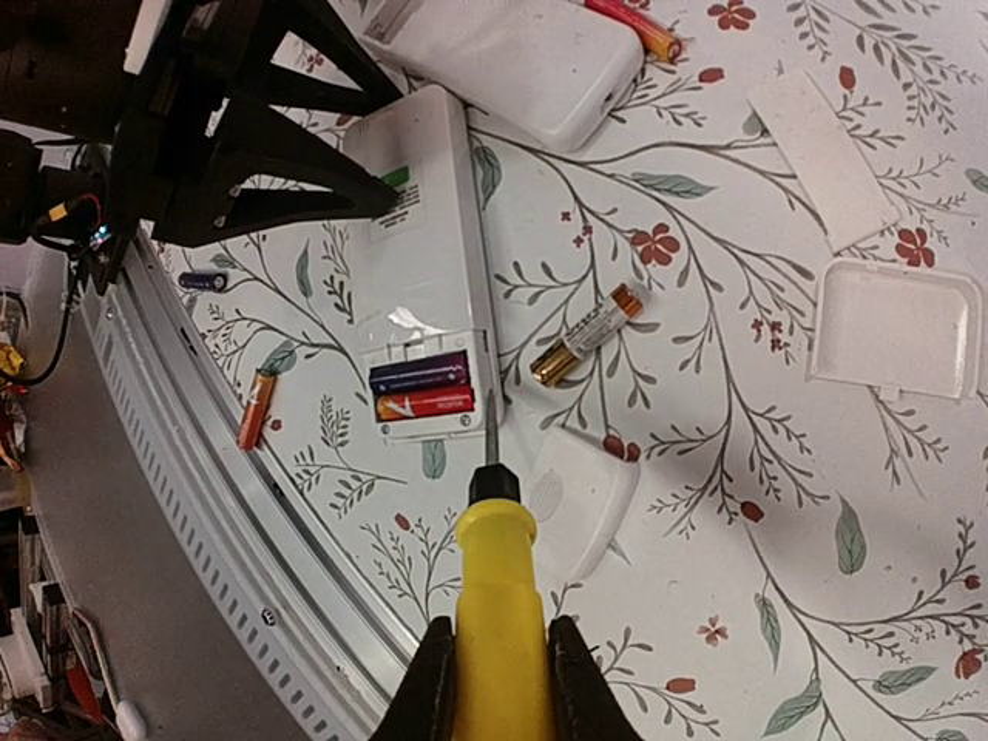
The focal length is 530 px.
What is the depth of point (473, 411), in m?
0.181
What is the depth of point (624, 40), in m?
0.152
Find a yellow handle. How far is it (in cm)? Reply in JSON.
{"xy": [502, 656], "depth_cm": 7.6}
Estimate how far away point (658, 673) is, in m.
0.162
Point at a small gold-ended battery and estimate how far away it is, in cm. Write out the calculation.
Position in the image: (622, 304)
Endpoints: (538, 379), (634, 294)
Apparent size = sqrt((634 - 538)^2 + (379 - 294)^2) = 128 px
Actual size ≈ 4.2 cm
Distance from the camera = focal length * actual size / apparent size = 530 * 4.2 / 128 = 17.4 cm
